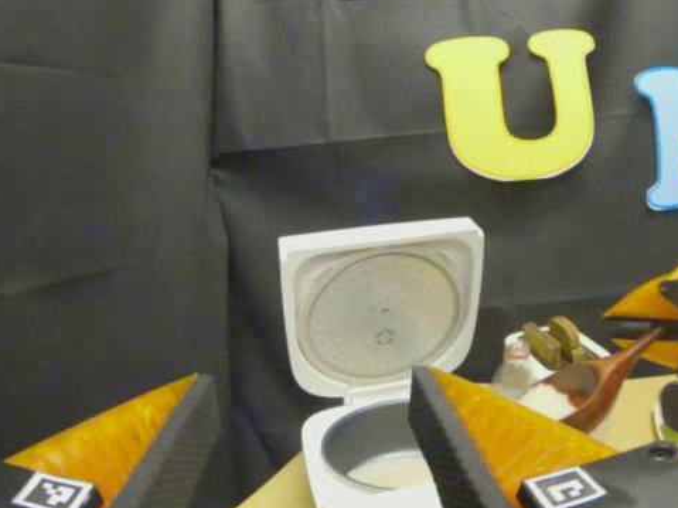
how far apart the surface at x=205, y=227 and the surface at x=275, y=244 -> 17.3cm
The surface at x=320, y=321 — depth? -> 59.9cm
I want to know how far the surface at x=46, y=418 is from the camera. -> 65.4cm
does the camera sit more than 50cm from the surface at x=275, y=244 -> yes
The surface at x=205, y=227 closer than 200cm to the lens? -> yes
